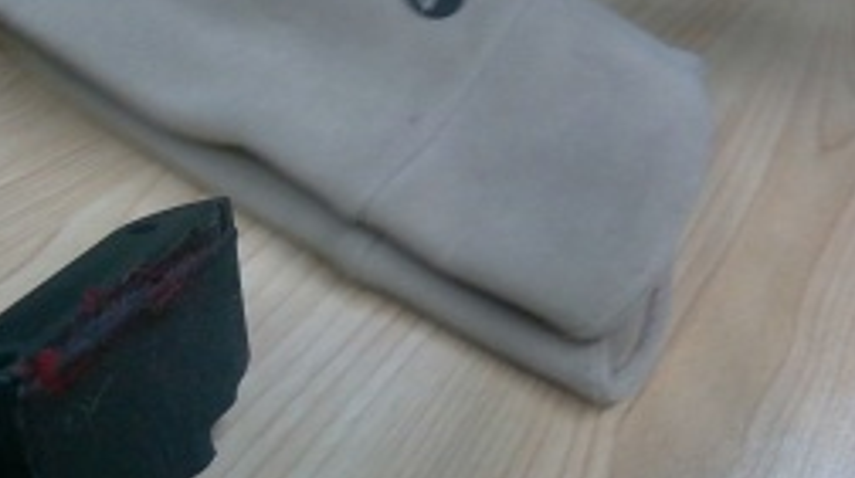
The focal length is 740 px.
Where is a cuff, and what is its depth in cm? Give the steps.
Position in the image: (551, 191)
Edges: (452, 108), (691, 213)
Size in pixels = sqrt((691 - 452)**2 + (213 - 108)**2) = 261 px
Actual size ~ 5.6 cm
Distance = focal length * actual size / size in pixels = 740 * 5.6 / 261 = 15.9 cm
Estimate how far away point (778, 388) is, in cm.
15.1
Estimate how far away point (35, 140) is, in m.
0.173
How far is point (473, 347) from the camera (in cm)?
15.0
